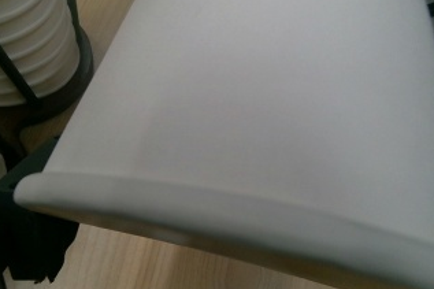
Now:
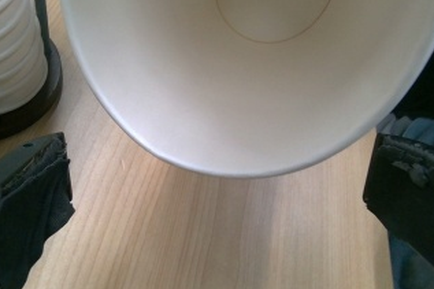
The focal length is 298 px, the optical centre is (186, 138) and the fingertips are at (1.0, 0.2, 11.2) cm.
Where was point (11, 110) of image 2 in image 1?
[51, 93]
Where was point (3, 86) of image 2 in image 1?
[43, 72]
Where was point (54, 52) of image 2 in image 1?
[84, 38]
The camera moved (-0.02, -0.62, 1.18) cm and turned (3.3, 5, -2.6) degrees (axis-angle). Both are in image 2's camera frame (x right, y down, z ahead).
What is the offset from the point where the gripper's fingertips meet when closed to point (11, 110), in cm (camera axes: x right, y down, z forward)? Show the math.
In image 1: (51, 93)
Lens distortion: small
With the camera's turn undone = (51, 93) rotated by (-3.3, -5, 2.6) degrees = (21, 102)
Disparity in x = 21 - 11 = 10 px
Pixels from centre = 21 - 186 = -165 px
Depth = (focal length * move right - pixels from centre * move ahead) / disparity = (298 * (-0.02) - (-165) * 1.18) / 10 = (-5.96 - (-194.7)) / 10 = 188.74 / 10 = 18.9 cm
Right of the camera = (x - centre x) * depth / focal length = (11 - 186) * 18.9 / 298 = -11.1 cm
Down from the camera = (y - centre y) * depth / focal length = (110 - 138) * 18.9 / 298 = -1.8 cm
From the fingertips = (right, down, depth) - fingertips = (-11.1, -1.8, 18.9) - (1.0, 0.2, 11.2) = (-12.1, -2.0, 7.7) cm
If I closed now, would that point be between the fingertips? no
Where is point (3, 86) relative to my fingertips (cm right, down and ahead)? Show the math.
In image 1: (43, 72)
Lens distortion: small
With the camera's turn undone = (43, 72) rotated by (-3.3, -5, 2.6) degrees = (14, 80)
Disparity in x = 14 - 3 = 11 px
Pixels from centre = 14 - 186 = -172 px
Depth = (focal length * move right - pixels from centre * move ahead) / disparity = (298 * (-0.02) - (-172) * 1.18) / 11 = (-5.96 - (-202.96)) / 11 = 197 / 11 = 17.9 cm
Right of the camera = (x - centre x) * depth / focal length = (3 - 186) * 17.9 / 298 = -11.0 cm
Down from the camera = (y - centre y) * depth / focal length = (86 - 138) * 17.9 / 298 = -3.1 cm
From the fingertips = (right, down, depth) - fingertips = (-11.0, -3.1, 17.9) - (1.0, 0.2, 11.2) = (-12.0, -3.3, 6.7) cm
If I closed now, would that point be between the fingertips? no
